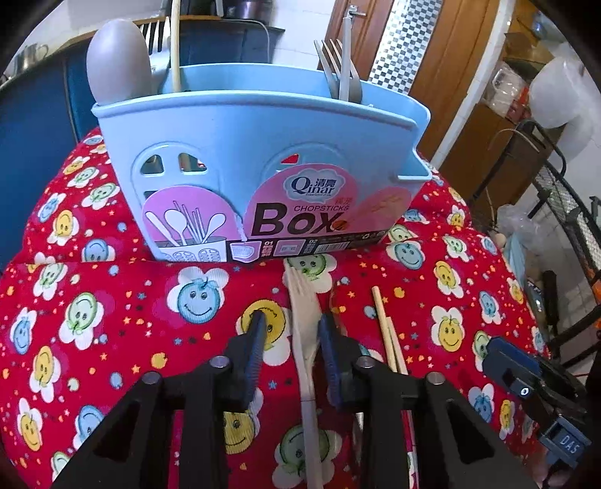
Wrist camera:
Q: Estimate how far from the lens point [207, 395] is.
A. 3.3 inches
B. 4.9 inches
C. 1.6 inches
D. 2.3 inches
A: D.
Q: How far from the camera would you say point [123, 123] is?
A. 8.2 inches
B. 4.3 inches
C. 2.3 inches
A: C.
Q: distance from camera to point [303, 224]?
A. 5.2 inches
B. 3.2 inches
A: A.
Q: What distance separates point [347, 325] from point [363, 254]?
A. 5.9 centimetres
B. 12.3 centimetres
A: A.
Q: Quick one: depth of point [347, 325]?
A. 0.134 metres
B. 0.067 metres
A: A.
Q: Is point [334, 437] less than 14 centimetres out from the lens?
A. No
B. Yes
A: B.
